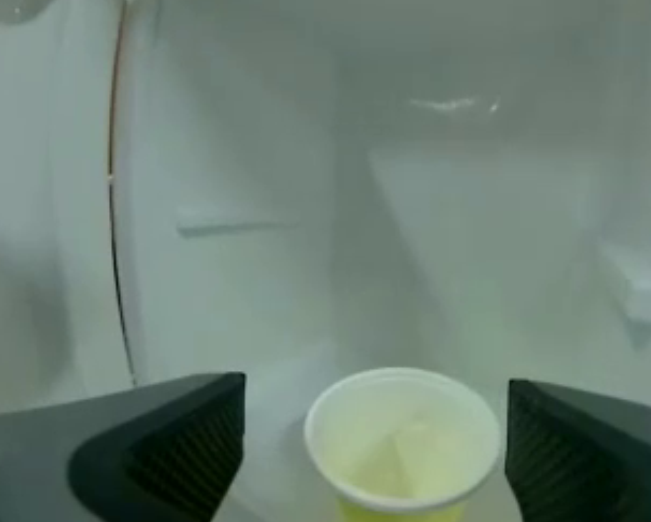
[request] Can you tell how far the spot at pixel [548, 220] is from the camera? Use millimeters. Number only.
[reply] 406
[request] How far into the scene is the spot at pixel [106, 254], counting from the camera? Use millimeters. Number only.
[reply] 457
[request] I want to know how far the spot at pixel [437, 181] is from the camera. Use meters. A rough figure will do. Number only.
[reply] 0.52
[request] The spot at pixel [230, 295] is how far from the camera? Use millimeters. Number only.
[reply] 577
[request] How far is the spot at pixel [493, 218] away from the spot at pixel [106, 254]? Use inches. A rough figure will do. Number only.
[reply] 23
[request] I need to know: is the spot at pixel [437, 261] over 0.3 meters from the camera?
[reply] Yes
